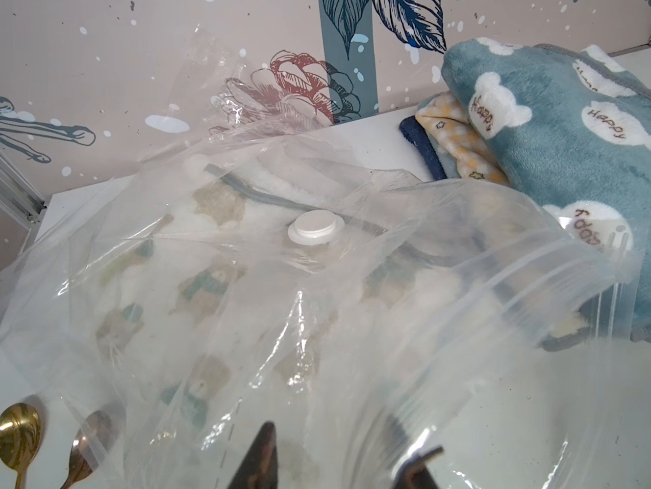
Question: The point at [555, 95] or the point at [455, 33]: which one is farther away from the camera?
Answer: point at [455, 33]

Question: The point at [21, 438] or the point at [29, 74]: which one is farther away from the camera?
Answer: point at [29, 74]

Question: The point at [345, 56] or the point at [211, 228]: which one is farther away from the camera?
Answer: point at [345, 56]

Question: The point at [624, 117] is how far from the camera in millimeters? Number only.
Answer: 307

